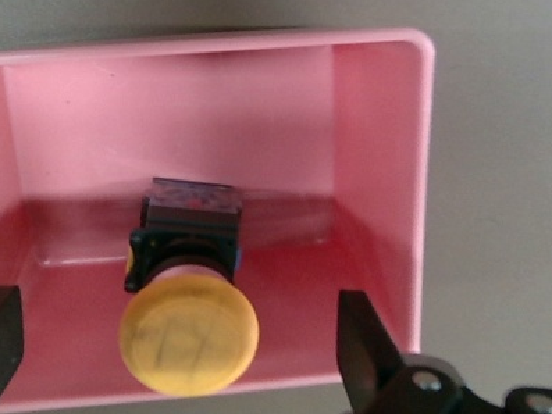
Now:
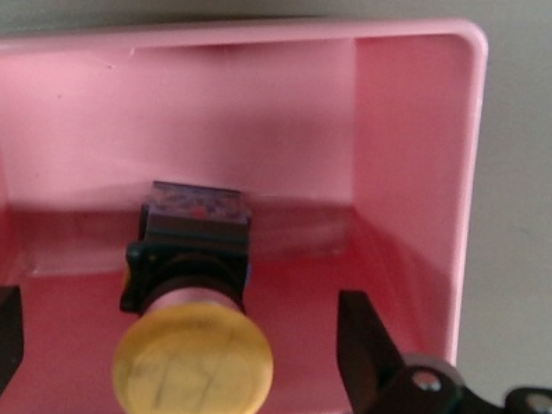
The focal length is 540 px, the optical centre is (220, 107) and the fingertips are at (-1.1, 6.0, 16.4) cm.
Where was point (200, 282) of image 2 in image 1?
[194, 261]
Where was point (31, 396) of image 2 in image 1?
[45, 368]
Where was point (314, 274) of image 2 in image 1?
[301, 260]
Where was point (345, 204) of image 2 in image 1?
[327, 197]
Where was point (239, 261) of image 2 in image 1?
[230, 245]
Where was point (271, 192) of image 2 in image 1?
[260, 186]
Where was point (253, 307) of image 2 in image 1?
[244, 287]
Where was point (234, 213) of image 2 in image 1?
[225, 204]
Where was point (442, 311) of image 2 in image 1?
[408, 292]
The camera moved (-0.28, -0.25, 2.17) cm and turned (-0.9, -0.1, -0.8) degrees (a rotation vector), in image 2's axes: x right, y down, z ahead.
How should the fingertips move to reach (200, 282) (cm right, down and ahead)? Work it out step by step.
Same point in image 1: (194, 261)
Lens distortion: small
Without the rotation = (194, 261) rotated by (0.9, 0.1, 0.8) degrees = (193, 251)
Parallax in y = 251 - 282 = -31 px
Pixels from centre = 251 - 107 = 144 px
Depth = (focal length * move down - pixels from centre * move ahead) / parallax = (540 * (-0.25) - 144 * 2.17) / (-31) = (-135 - 312.48) / (-31) = -447.48 / (-31) = 14.4 cm
Right of the camera = (x - centre x) * depth / focal length = (200 - 220) * 14.4 / 540 = -0.5 cm
Down from the camera = (y - centre y) * depth / focal length = (282 - 107) * 14.4 / 540 = 4.7 cm
From the fingertips = (right, down, depth) - fingertips = (-0.5, 4.7, 14.4) - (-1.1, 6.0, 16.4) = (0.6, -1.3, -2.0) cm
If I closed now, would that point be between the fingertips? maybe
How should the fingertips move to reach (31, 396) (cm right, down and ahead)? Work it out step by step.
Same point in image 1: (45, 368)
Lens distortion: small
Without the rotation = (45, 368) rotated by (0.9, 0.1, 0.8) degrees = (44, 355)
Parallax in y = 355 - 396 = -41 px
Pixels from centre = 355 - 107 = 248 px
Depth = (focal length * move down - pixels from centre * move ahead) / parallax = (540 * (-0.25) - 248 * 2.17) / (-41) = (-135 - 538.16) / (-41) = -673.16 / (-41) = 16.4 cm
Right of the camera = (x - centre x) * depth / focal length = (31 - 220) * 16.4 / 540 = -5.7 cm
Down from the camera = (y - centre y) * depth / focal length = (396 - 107) * 16.4 / 540 = 8.8 cm
From the fingertips = (right, down, depth) - fingertips = (-5.7, 8.8, 16.4) - (-1.1, 6.0, 16.4) = (-4.6, 2.8, 0.0) cm
If I closed now, would that point be between the fingertips? no
